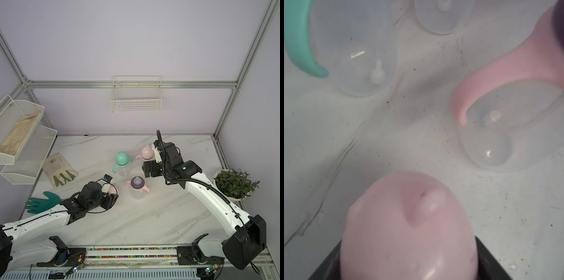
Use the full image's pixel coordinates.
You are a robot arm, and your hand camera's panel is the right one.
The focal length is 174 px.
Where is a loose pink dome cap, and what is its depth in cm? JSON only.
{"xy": [409, 237], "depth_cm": 6.1}
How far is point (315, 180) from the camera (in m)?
0.171
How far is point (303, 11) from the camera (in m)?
0.098
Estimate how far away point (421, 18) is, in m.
0.256
